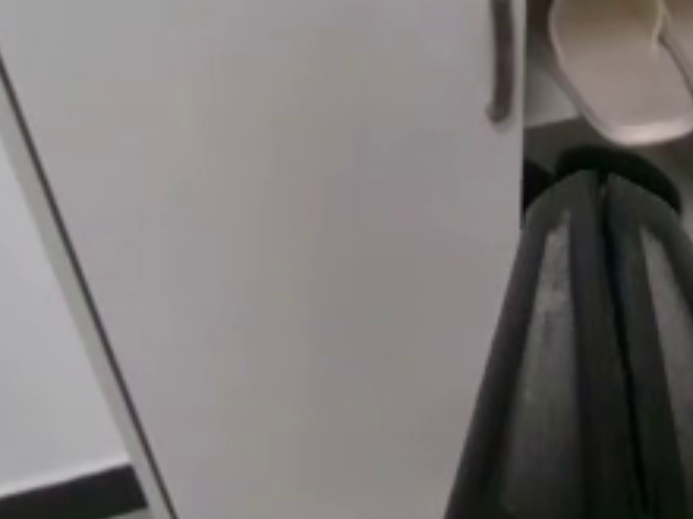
Query: Please tell me the depth of the spot at pixel (281, 108) as seen from the camera. Use inches. Reply in plain English.
Result: I'd estimate 22.6 inches.
Query: Can you measure the spot at pixel (281, 108) to the spot at pixel (86, 55), in inches? Reply in plain English.
Result: Close to 4.1 inches.
Query: Depth check: which is nearer the camera, the spot at pixel (42, 89) or the spot at pixel (571, 83)? Reply in plain English.
Result: That would be the spot at pixel (42, 89).
Query: Which would the camera see as farther away: the spot at pixel (86, 55) or the spot at pixel (407, 344)? Reply in plain English.
Result: The spot at pixel (407, 344), it's more distant.
Query: Compute the norm of the vector from the spot at pixel (407, 344) to the spot at pixel (152, 338). Use inches. Reply in plain English.
Result: Around 6.9 inches.
Query: Is the spot at pixel (152, 338) nearer than 10 inches to the camera or not?
Result: no
Query: Determine the distance from the spot at pixel (398, 228) to the spot at pixel (571, 83). Use inches. Reply in plain English.
Result: I'd say 6.9 inches.
